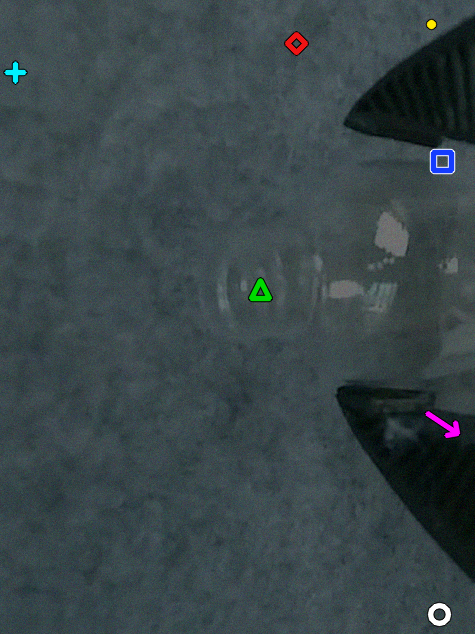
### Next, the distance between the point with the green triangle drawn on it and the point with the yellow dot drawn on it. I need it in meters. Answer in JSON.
{"estimate_m": 0.076}

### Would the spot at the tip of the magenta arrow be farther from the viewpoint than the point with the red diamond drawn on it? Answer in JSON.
{"estimate": false}

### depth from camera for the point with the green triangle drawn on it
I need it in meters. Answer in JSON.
{"estimate_m": 0.118}

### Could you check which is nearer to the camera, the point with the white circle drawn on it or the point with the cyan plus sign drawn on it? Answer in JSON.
{"estimate": "point with the cyan plus sign drawn on it"}

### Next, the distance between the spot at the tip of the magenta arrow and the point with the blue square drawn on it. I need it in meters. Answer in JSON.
{"estimate_m": 0.067}

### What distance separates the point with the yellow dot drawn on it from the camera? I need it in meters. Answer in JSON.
{"estimate_m": 0.139}

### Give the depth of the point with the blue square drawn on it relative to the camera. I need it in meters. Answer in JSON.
{"estimate_m": 0.135}

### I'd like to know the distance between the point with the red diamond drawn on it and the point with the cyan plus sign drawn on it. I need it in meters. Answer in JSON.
{"estimate_m": 0.056}

